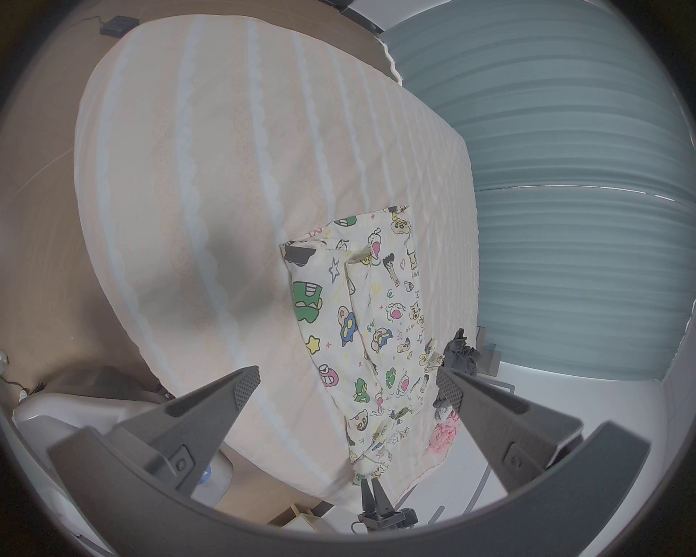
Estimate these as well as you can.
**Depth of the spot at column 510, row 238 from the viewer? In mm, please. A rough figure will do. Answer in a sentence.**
The depth is 1139mm.

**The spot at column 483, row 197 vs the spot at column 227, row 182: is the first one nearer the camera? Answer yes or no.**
no

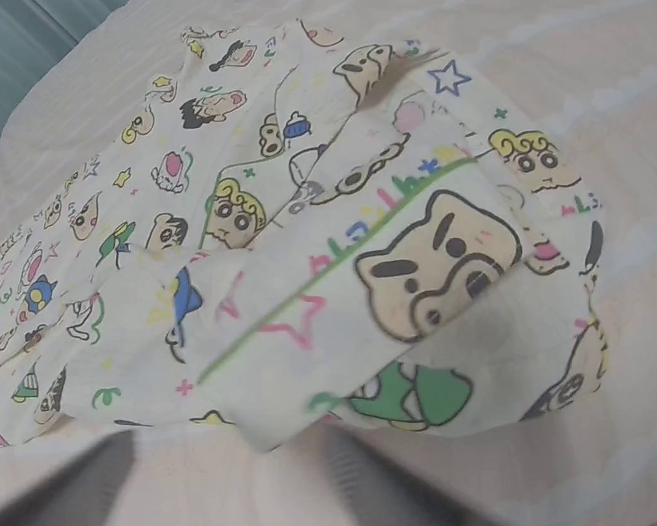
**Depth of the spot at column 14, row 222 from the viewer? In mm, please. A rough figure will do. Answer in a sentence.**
The depth is 338mm.

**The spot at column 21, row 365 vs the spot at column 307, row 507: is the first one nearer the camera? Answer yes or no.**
no

